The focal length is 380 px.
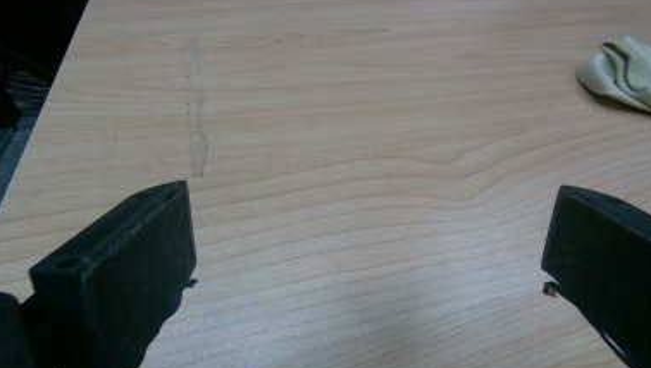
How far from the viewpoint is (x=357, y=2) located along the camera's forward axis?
0.356m

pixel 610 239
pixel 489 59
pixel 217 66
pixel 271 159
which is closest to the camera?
pixel 610 239

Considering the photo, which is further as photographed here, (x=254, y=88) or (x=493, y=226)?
(x=254, y=88)

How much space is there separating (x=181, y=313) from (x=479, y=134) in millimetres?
175

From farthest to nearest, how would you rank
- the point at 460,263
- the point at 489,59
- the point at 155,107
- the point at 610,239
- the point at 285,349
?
the point at 489,59 → the point at 155,107 → the point at 460,263 → the point at 285,349 → the point at 610,239

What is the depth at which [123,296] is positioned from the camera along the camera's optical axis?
6.5cm

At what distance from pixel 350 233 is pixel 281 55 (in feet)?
0.537

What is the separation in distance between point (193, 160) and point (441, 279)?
12.8cm

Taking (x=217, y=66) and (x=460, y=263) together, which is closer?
(x=460, y=263)

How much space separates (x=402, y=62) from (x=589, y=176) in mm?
142

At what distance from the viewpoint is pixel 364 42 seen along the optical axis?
292 mm

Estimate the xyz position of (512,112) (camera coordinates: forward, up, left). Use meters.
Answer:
(0.227, 0.044, -0.115)

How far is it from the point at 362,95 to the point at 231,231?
0.413 ft

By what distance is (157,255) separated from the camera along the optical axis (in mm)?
75

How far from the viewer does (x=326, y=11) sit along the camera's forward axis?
337 mm

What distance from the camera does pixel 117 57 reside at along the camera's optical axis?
259 millimetres

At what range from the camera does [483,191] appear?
0.177 metres

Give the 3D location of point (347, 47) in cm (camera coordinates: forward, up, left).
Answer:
(28.4, 10.4, -1.7)

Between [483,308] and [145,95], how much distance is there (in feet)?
0.700

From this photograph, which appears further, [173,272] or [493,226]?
[493,226]

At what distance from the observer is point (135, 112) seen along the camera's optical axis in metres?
0.213

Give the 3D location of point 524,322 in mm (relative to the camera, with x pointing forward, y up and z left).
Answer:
(132, -50, -72)

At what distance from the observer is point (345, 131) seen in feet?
0.681
